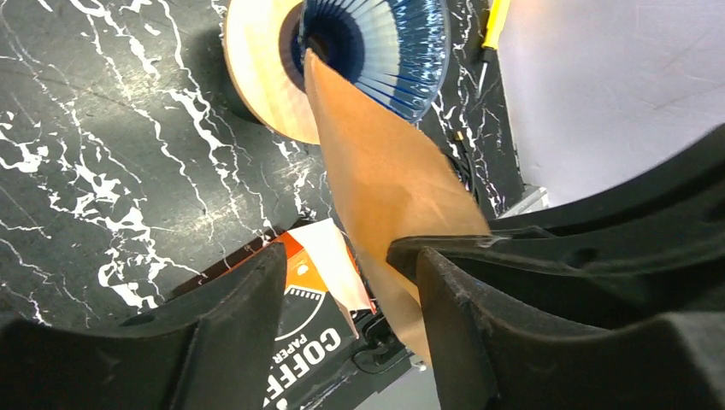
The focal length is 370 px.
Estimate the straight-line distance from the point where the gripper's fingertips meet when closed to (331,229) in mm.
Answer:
237

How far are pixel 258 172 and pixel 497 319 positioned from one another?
0.332 meters

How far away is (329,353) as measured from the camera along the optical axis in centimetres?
40.2

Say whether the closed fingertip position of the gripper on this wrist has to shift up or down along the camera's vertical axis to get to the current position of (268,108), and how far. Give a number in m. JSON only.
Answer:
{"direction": "up", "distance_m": 0.079}

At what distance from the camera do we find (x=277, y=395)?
37.9 centimetres

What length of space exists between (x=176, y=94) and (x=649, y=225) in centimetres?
34.4

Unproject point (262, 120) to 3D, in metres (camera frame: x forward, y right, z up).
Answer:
(0.227, -0.058, 0.054)

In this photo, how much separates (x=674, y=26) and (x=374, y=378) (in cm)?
53.9

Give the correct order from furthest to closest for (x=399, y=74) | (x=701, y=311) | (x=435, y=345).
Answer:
(x=399, y=74), (x=435, y=345), (x=701, y=311)

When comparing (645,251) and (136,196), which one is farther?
(136,196)

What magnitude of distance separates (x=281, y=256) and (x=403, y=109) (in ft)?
0.424

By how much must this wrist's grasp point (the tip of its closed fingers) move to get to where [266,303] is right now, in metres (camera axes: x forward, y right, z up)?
(-0.028, -0.027, -0.013)

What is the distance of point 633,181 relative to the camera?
117mm

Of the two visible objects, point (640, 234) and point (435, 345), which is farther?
point (435, 345)

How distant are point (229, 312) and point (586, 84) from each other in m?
0.527

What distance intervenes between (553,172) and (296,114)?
48.9 cm

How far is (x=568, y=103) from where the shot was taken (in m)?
0.491

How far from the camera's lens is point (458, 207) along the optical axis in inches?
5.38

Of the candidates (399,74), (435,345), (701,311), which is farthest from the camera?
(399,74)

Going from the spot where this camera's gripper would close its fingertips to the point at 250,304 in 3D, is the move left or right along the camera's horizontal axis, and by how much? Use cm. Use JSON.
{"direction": "left", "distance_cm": 2.7}

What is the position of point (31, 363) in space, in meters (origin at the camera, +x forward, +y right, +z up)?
(0.038, -0.034, -0.016)

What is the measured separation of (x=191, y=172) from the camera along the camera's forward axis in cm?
34.4

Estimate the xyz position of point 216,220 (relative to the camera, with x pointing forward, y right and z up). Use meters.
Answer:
(0.365, -0.137, -0.012)

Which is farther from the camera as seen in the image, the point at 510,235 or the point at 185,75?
the point at 185,75

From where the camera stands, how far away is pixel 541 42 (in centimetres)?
47.8

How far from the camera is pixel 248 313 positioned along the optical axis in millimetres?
102

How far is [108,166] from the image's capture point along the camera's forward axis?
310 mm
